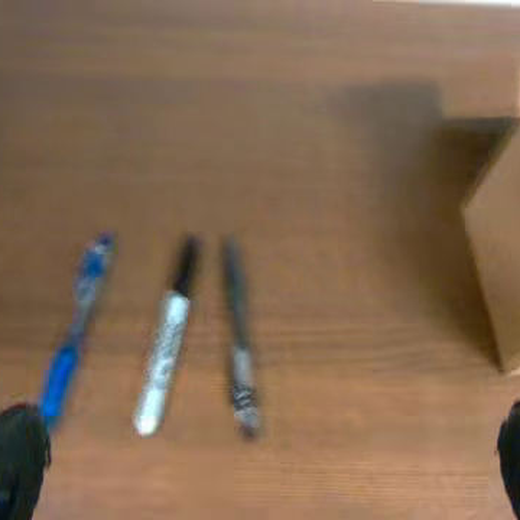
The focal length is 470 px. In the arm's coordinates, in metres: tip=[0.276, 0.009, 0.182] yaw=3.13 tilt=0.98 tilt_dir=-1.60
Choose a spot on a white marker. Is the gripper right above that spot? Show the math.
White marker: at (165, 347)
Spot straight below the gripper: (266, 492)
Error right in the image ≈ -0.065 m
Error up in the image ≈ 0.079 m
Image right, in the arm's axes = (cos(yaw), sin(yaw)) = (cos(3.13), sin(3.13)) = (-1.000, 0.012)
Image up, in the arm's axes = (-sin(yaw), cos(yaw)) = (-0.012, -1.000)
Move = error right × image right + error up × image up = -0.065 × (-1.000, 0.012) + 0.079 × (-0.012, -1.000) = (0.064, -0.080) m
Goal = tip + move = (0.276, 0.009) + (0.064, -0.080) = (0.340, -0.071) m
Length of the move = √(0.064² + (-0.080)²) = 0.102 m
Lined up (within 0.02 m)? 0.102 ≥ 0.02, so no
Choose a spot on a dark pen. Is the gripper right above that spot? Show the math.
Dark pen: at (237, 340)
Spot straight below the gripper: (266, 492)
Error right in the image ≈ -0.021 m
Error up in the image ≈ 0.088 m
Image right, in the arm's axes = (cos(yaw), sin(yaw)) = (cos(3.13), sin(3.13)) = (-1.000, 0.012)
Image up, in the arm's axes = (-sin(yaw), cos(yaw)) = (-0.012, -1.000)
Move = error right × image right + error up × image up = -0.021 × (-1.000, 0.012) + 0.088 × (-0.012, -1.000) = (0.020, -0.088) m
Goal = tip + move = (0.276, 0.009) + (0.020, -0.088) = (0.296, -0.079) m
Length of the move = √(0.020² + (-0.088)²) = 0.090 m
Lined up (within 0.02 m)? 0.090 ≥ 0.02, so no
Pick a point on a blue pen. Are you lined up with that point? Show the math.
Blue pen: at (77, 335)
Spot straight below the gripper: (266, 492)
Error right in the image ≈ -0.123 m
Error up in the image ≈ 0.088 m
Image right, in the arm's axes = (cos(yaw), sin(yaw)) = (cos(3.13), sin(3.13)) = (-1.000, 0.012)
Image up, in the arm's axes = (-sin(yaw), cos(yaw)) = (-0.012, -1.000)
Move = error right × image right + error up × image up = -0.123 × (-1.000, 0.012) + 0.088 × (-0.012, -1.000) = (0.122, -0.089) m
Goal = tip + move = (0.276, 0.009) + (0.122, -0.089) = (0.398, -0.080) m
Length of the move = √(0.122² + (-0.089)²) = 0.151 m
Lined up (within 0.02 m)? 0.151 ≥ 0.02, so no
